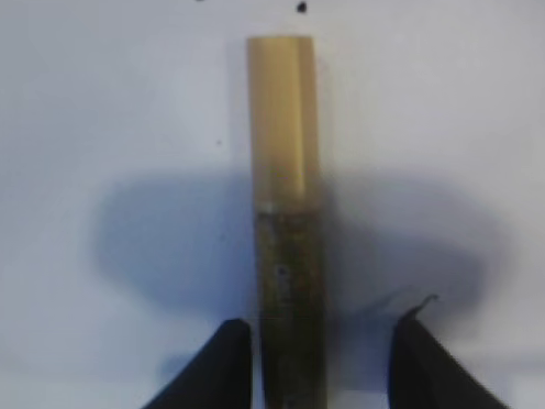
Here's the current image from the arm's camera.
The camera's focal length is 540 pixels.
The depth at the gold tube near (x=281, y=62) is 9.4 centimeters.
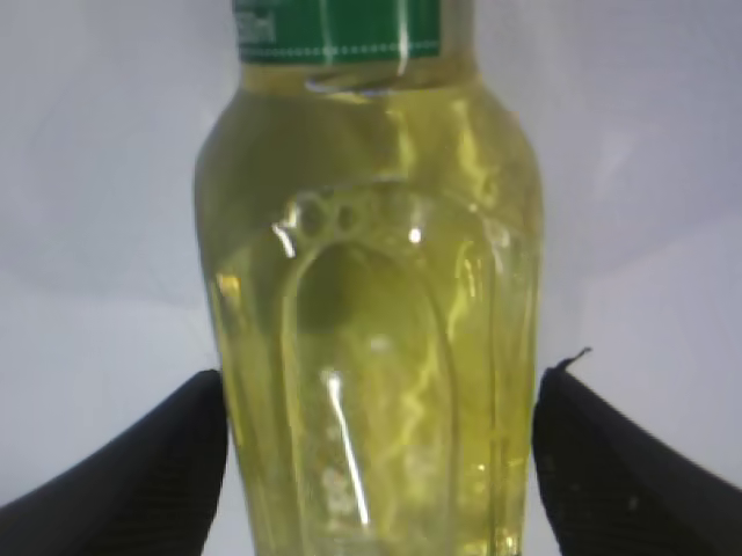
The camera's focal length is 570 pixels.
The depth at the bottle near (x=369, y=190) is 13.0 centimeters.
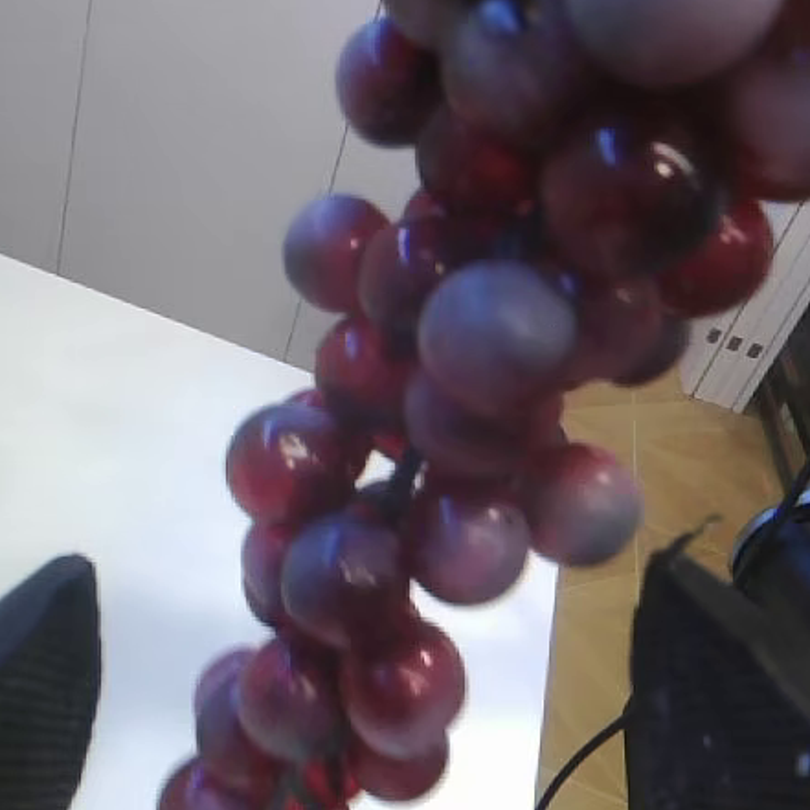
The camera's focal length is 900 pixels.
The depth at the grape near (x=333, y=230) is 12.6 centimeters.
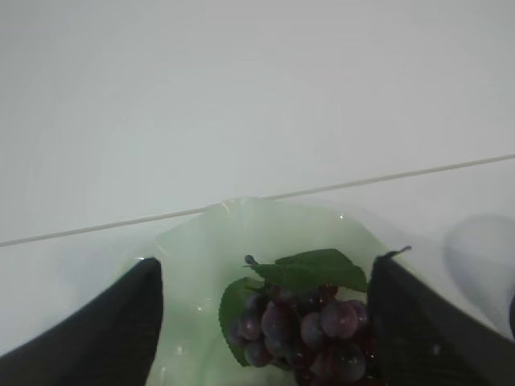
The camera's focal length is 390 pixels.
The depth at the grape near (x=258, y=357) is 23.6 centimeters.
